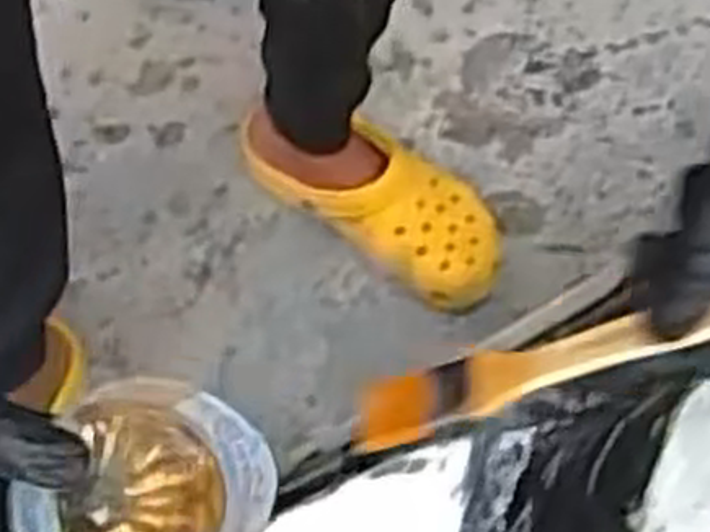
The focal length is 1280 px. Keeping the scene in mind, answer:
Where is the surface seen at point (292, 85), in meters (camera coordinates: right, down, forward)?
(-0.049, -0.146, 1.030)

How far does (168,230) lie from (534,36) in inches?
15.95

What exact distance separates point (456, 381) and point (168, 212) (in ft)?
2.441

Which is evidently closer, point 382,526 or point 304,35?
point 382,526

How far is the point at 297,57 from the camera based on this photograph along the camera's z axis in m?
0.984

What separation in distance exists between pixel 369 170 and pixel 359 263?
0.105 m

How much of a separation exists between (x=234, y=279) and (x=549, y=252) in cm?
28.0

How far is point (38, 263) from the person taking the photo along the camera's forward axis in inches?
35.14

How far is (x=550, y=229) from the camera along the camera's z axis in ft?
3.763

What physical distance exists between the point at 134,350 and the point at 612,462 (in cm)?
51.5

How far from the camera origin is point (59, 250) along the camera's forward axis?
90.8 cm

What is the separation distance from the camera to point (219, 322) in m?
1.115

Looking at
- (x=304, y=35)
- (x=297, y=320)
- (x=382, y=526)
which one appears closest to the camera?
(x=382, y=526)

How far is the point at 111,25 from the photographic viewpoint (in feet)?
4.139

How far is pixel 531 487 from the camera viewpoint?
765 mm

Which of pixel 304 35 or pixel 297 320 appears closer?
pixel 304 35

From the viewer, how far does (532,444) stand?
2.519 ft

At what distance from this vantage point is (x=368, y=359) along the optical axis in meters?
1.094

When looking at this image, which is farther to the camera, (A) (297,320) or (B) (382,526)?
(A) (297,320)

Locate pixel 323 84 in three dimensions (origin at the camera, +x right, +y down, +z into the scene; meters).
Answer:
(-0.024, -0.146, 1.016)

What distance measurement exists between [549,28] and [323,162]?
32.9cm

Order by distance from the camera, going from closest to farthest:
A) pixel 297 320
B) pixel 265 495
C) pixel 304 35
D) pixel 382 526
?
pixel 265 495
pixel 382 526
pixel 304 35
pixel 297 320

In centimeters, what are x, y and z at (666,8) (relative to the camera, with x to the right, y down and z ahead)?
(31.3, -25.8, 126.3)
